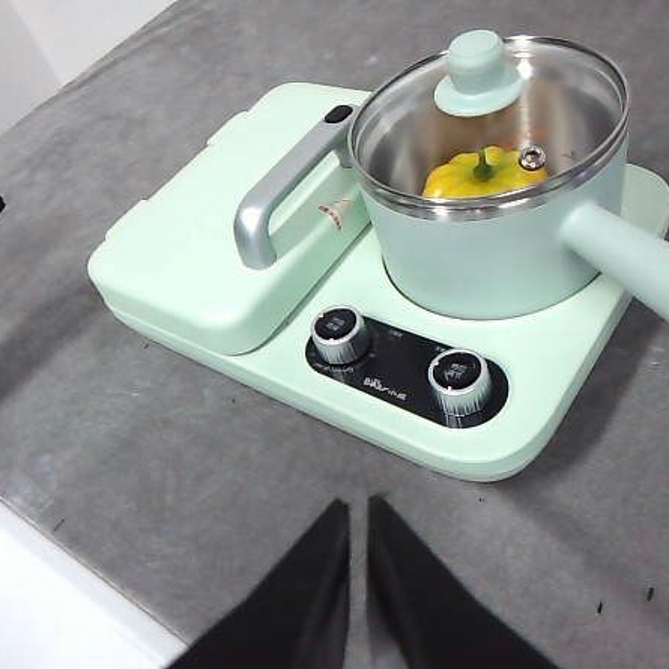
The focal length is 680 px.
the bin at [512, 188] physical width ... bin not found
the lid at [501, 93] max extent ... 15.2 cm
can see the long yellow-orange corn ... no
